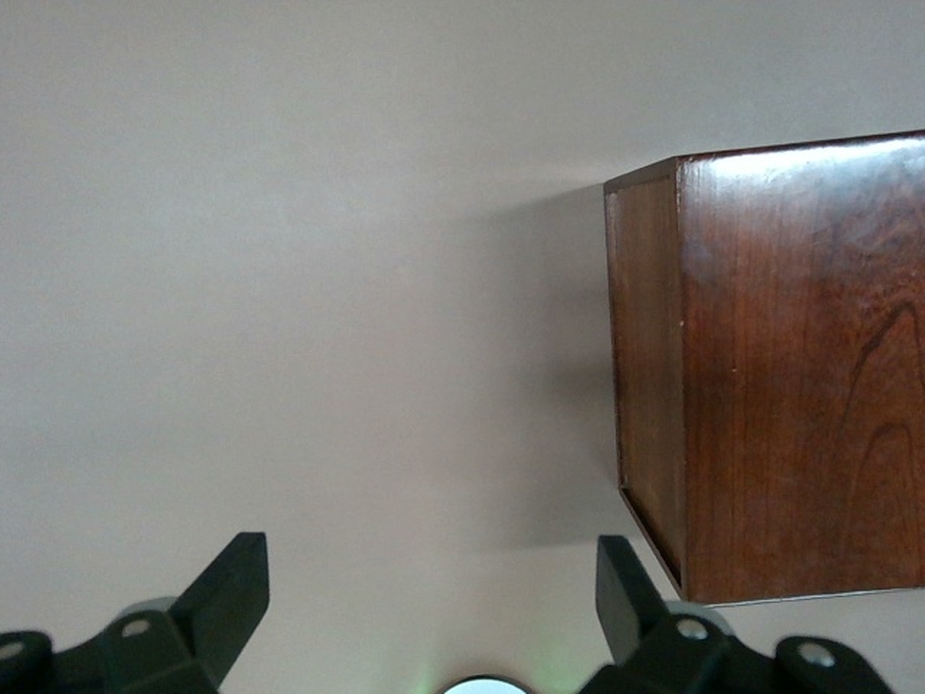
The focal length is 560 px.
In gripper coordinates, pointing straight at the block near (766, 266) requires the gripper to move up.
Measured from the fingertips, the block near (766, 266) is 0.334 m away.
